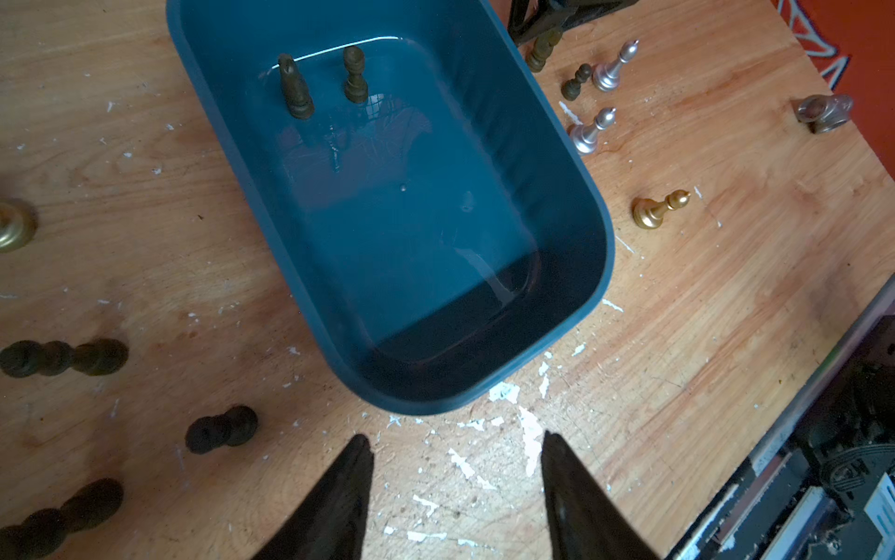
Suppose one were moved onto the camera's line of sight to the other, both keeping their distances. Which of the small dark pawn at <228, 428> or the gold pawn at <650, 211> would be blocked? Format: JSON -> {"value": "the gold pawn"}
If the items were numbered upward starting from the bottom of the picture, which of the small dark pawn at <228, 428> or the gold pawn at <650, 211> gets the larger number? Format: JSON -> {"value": "the gold pawn"}
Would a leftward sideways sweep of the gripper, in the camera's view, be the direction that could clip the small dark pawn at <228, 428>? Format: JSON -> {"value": "yes"}
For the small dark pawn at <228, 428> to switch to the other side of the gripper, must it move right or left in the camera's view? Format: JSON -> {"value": "right"}
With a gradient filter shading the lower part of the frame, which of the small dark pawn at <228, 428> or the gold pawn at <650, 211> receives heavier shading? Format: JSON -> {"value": "the small dark pawn"}
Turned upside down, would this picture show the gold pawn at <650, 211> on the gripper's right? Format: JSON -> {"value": "no"}
